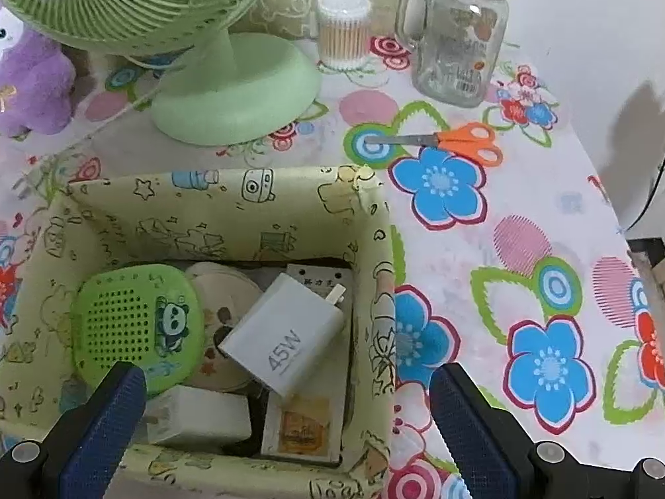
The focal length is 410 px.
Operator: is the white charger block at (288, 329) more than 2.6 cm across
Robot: yes
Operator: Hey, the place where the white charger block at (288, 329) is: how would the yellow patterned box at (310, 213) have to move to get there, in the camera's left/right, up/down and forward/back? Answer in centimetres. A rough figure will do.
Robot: 1 left, then 6 down, then 1 back
